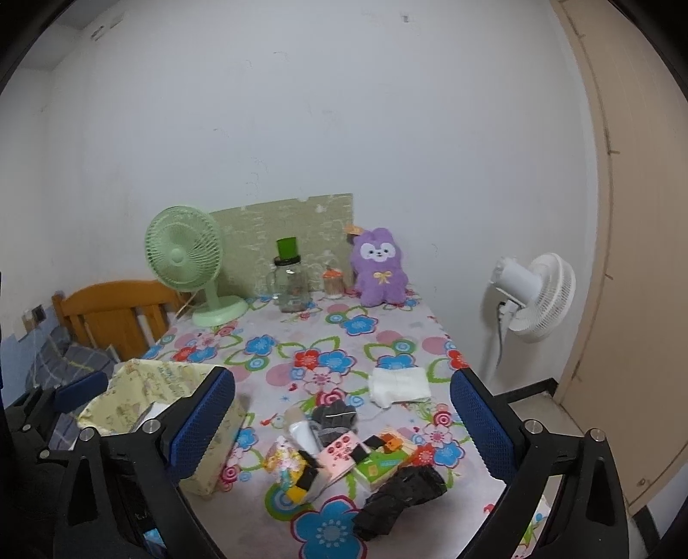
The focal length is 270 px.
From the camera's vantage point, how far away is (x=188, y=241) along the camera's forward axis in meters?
0.520

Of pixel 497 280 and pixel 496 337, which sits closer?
pixel 497 280

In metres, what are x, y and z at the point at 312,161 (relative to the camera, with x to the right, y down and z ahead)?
(-0.081, -0.373, 0.674)

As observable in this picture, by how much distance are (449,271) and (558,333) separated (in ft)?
2.384

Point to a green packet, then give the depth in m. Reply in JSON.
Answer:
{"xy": [380, 462], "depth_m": 0.244}

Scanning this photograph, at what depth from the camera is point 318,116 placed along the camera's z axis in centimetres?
62.2

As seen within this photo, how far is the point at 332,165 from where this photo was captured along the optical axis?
2.236 feet

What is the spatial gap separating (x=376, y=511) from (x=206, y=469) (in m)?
0.189

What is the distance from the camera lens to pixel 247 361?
490mm

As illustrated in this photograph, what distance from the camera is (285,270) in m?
0.648

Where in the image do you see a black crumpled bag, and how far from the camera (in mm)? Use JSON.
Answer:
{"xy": [399, 494], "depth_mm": 195}

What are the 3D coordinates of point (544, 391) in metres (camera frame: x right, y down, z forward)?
(1.127, 0.541, 1.080)

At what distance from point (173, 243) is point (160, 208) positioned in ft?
1.058

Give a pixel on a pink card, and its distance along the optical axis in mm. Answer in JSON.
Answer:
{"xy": [340, 451], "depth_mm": 261}

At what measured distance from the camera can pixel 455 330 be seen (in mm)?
892

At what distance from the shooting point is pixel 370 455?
0.257m

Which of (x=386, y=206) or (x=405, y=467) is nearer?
(x=405, y=467)

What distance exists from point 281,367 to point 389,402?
21.6 cm

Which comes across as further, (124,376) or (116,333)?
(116,333)

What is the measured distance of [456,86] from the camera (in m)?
0.573
